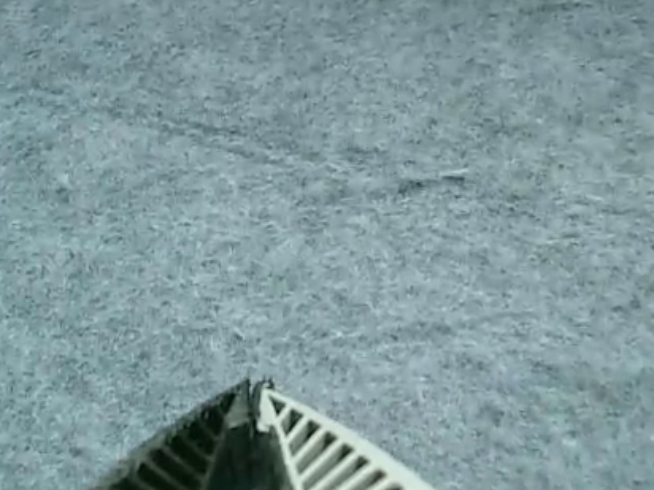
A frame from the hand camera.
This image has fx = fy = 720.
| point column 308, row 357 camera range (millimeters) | 199 |
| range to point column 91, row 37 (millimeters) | 268 |
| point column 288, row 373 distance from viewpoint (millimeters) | 197 |
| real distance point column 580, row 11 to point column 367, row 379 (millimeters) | 148 |
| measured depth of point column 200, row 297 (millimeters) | 212 |
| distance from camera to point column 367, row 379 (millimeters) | 195 |
